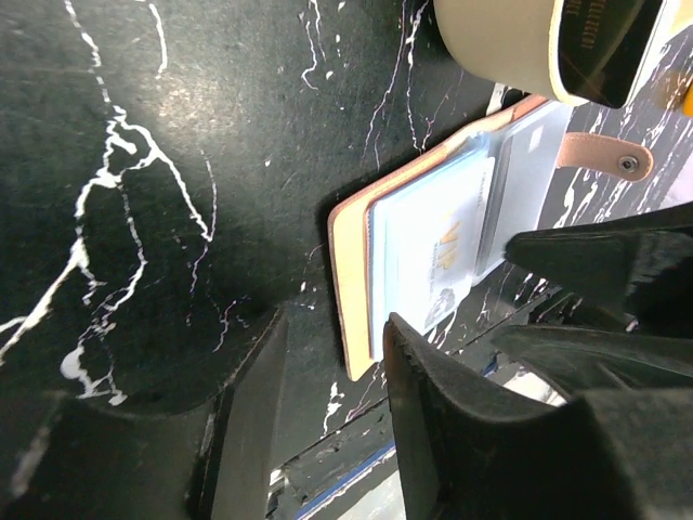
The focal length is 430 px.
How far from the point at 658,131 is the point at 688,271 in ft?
0.892

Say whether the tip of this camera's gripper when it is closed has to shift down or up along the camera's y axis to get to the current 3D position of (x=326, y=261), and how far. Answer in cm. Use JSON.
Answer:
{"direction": "up", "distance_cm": 1.9}

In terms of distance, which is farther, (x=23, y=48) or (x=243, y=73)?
(x=243, y=73)

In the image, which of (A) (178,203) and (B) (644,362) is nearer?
(A) (178,203)

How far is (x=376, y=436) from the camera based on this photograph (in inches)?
11.54

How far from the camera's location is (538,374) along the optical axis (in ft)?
0.568

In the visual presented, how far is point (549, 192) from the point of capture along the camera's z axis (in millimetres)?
273

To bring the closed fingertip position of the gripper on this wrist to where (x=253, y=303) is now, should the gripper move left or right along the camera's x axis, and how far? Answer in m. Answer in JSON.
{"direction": "left", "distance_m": 0.027}

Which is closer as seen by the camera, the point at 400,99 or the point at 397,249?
the point at 400,99

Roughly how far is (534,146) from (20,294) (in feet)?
0.661

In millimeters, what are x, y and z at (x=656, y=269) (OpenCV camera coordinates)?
(141, 3, 186)

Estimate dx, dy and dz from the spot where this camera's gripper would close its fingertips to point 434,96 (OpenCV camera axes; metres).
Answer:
(0.036, -0.078, 0.001)

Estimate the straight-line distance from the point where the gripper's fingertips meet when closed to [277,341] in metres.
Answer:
0.026

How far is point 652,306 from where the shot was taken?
20.2cm

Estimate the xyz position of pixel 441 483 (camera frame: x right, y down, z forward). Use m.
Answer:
(0.016, 0.035, 0.066)

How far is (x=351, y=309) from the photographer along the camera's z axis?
6.83 inches

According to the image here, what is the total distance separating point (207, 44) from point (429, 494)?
0.100m

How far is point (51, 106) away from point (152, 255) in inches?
1.60

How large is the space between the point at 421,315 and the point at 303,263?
8.1 centimetres

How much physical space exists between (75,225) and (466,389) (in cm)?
8.8

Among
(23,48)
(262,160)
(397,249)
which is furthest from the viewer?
(397,249)

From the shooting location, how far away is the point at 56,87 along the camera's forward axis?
0.078 meters

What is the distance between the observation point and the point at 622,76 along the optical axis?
106 millimetres

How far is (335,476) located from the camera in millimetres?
280

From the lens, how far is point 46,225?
8.8 cm

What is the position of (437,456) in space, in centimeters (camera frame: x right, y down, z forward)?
(1.6, 3.1, 6.8)

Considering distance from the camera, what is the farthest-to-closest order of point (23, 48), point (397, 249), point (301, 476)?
point (301, 476), point (397, 249), point (23, 48)
